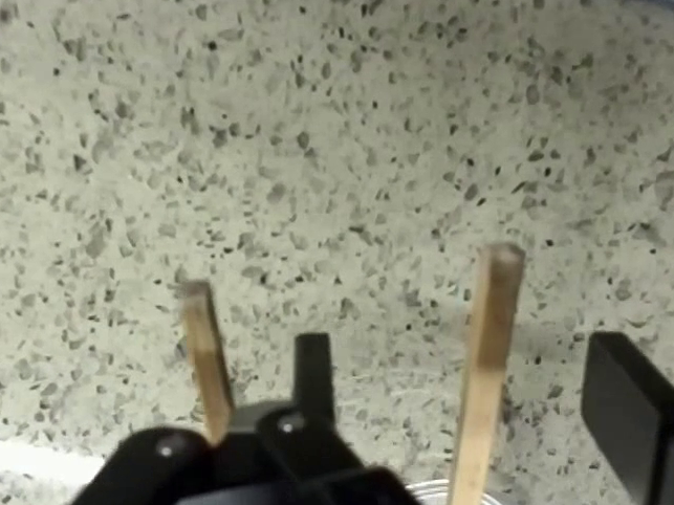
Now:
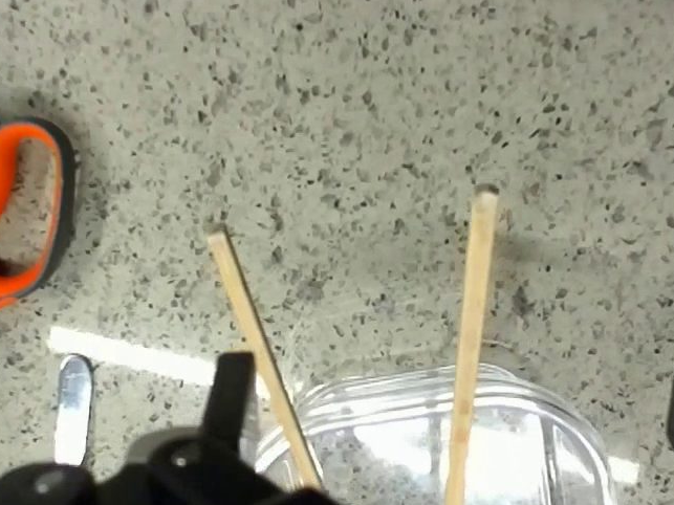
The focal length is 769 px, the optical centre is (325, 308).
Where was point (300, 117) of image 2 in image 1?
[214, 164]
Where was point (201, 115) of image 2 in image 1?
[78, 161]
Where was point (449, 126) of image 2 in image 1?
[409, 177]
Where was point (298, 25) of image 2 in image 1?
[210, 43]
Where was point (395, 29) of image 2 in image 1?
[339, 52]
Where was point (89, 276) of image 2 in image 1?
out of view
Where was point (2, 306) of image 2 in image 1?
out of view
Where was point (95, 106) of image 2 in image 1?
out of view
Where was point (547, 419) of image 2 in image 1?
out of view
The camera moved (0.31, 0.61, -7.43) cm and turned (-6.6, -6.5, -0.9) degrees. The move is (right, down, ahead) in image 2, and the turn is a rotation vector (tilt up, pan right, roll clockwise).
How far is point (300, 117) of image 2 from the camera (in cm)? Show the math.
Match in image 1: (214, 164)
Lens distortion: small
Without the rotation = (214, 164) rotated by (6.6, 6.5, 0.9) degrees = (303, 71)
Disparity in y = 71 - 117 = -46 px
Pixels from centre = 71 - 308 = -237 px
Depth = (focal length * move down - pixels from centre * move ahead) / disparity = (769 * 0.61 - (-237) * (-7.43)) / (-46) = (469.09 - 1760.91) / (-46) = -1291.82 / (-46) = 28.1 cm
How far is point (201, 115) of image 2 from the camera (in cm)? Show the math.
Match in image 1: (78, 161)
Lens distortion: small
Without the rotation = (78, 161) rotated by (6.6, 6.5, 0.9) degrees = (169, 69)
Disparity in y = 69 - 115 = -46 px
Pixels from centre = 69 - 308 = -239 px
Depth = (focal length * move down - pixels from centre * move ahead) / disparity = (769 * 0.61 - (-239) * (-7.43)) / (-46) = (469.09 - 1775.77) / (-46) = -1306.68 / (-46) = 28.4 cm
